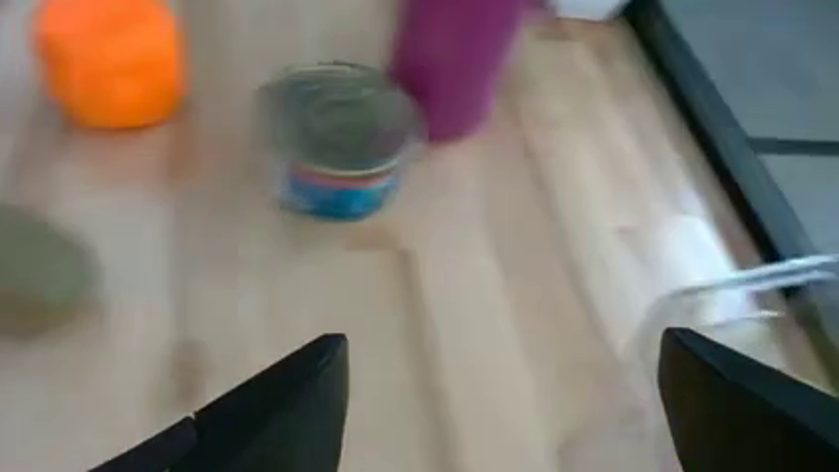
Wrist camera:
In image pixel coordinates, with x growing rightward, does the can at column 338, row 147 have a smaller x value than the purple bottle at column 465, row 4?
yes
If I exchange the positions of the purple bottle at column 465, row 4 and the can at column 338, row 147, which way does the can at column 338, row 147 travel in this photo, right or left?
right
